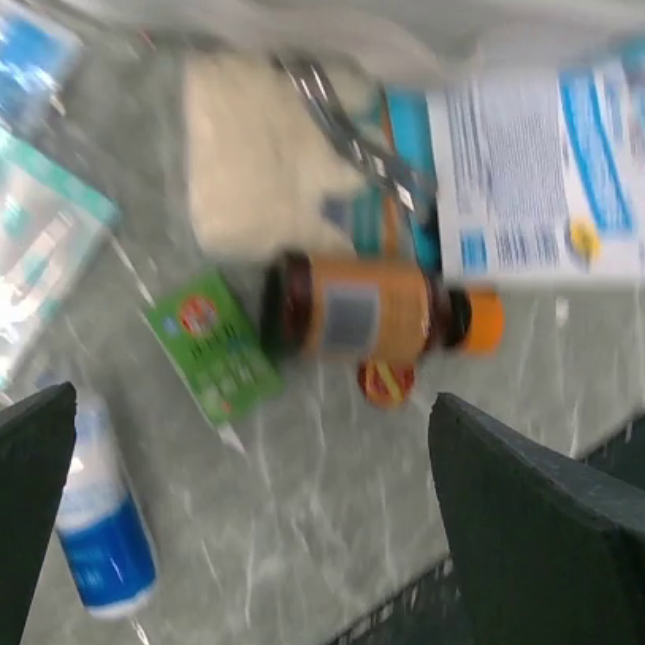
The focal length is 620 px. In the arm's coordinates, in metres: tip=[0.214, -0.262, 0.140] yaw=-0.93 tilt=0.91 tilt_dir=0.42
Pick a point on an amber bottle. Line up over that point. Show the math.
Amber bottle: at (349, 308)
Where the gripper would land: (192, 370)
Offset right in the image ≈ 0.056 m
Offset up in the image ≈ 0.025 m
Image right, in the arm's axes = (cos(yaw), sin(yaw)) = (cos(-0.93), sin(-0.93)) = (0.598, -0.802)
Image up, in the arm's axes = (-sin(yaw), cos(yaw)) = (0.802, 0.598)
Move = offset right * image right + offset up * image up = 0.056 * (0.598, -0.802) + 0.025 * (0.802, 0.598) = (0.054, -0.030) m
Target = tip + move = (0.214, -0.262) + (0.054, -0.030) = (0.268, -0.292) m
Length of the move = sqrt(0.054^2 + (-0.030)^2) = 0.062 m
Lined up to begin with (within 0.02 m)? 0.062 >= 0.02, so no
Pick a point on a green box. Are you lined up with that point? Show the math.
Green box: at (202, 325)
Where the gripper would land: (192, 370)
Offset right in the image ≈ 0.004 m
Offset up in the image ≈ 0.018 m
Image right, in the arm's axes = (cos(yaw), sin(yaw)) = (cos(-0.93), sin(-0.93)) = (0.598, -0.802)
Image up, in the arm's axes = (-sin(yaw), cos(yaw)) = (0.802, 0.598)
Move = offset right * image right + offset up * image up = 0.004 * (0.598, -0.802) + 0.018 * (0.802, 0.598) = (0.017, 0.008) m
Target = tip + move = (0.214, -0.262) + (0.017, 0.008) = (0.231, -0.254) m
Length of the move = sqrt(0.017^2 + 0.008^2) = 0.019 m
Lined up (within 0.02 m)? 0.019 < 0.02, so yes
